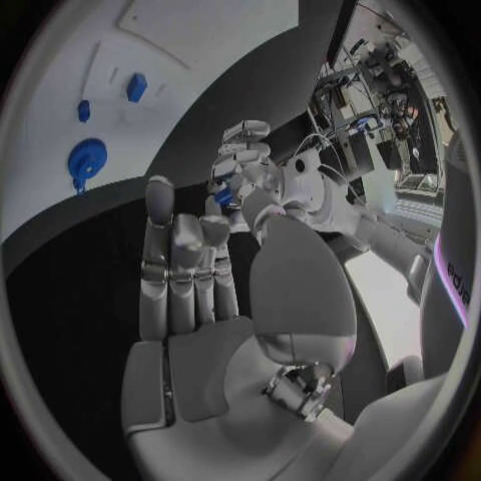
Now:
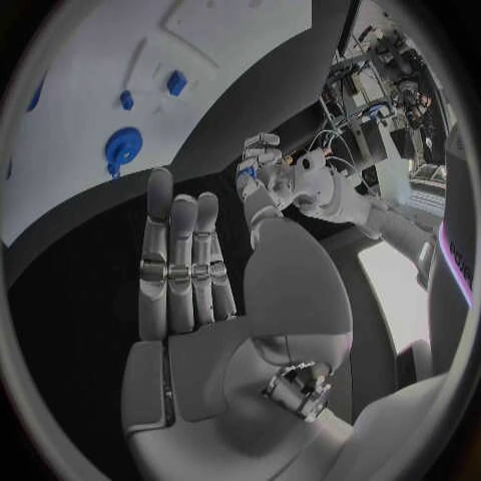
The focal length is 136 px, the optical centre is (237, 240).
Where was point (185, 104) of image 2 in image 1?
[153, 111]
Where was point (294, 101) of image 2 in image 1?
[280, 110]
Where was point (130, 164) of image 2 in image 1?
[96, 178]
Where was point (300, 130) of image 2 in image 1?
[287, 141]
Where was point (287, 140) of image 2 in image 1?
[274, 151]
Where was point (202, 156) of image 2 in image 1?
[182, 167]
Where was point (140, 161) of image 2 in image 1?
[108, 174]
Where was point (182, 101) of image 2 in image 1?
[149, 108]
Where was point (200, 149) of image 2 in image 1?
[178, 160]
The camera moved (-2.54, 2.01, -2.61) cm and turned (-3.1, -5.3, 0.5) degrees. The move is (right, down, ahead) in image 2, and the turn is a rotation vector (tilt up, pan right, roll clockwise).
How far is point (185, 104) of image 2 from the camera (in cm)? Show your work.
In image 1: (153, 111)
Lens distortion: too large to triangulate
Depth: about 16.3 cm
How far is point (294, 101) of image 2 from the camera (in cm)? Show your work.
In image 1: (280, 110)
Lens distortion: too large to triangulate
Depth: about 35.7 cm
